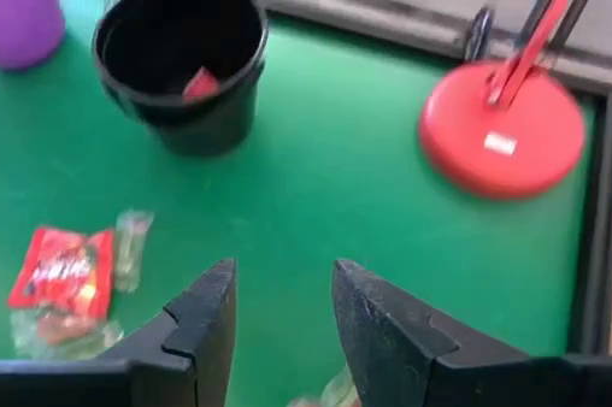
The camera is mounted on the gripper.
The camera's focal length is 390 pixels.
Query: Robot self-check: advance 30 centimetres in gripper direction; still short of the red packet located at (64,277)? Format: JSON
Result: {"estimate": false}
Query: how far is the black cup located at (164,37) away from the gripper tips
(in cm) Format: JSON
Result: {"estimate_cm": 36.0}
